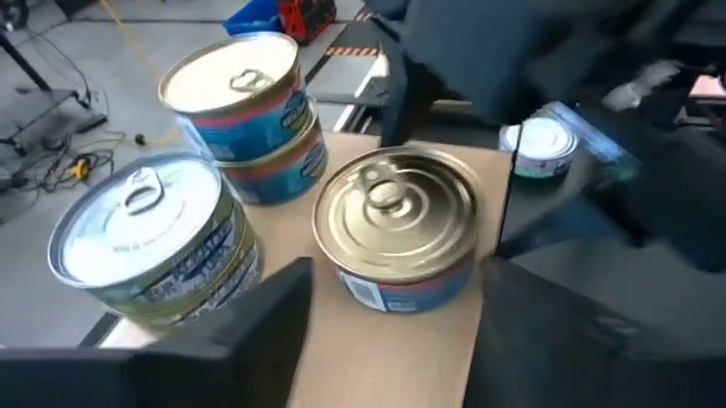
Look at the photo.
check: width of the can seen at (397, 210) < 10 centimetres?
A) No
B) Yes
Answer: B
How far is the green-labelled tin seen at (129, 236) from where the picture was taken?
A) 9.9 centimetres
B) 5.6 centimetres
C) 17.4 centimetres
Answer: C
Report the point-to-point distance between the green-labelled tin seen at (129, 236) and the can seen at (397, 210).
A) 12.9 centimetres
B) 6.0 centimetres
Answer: A
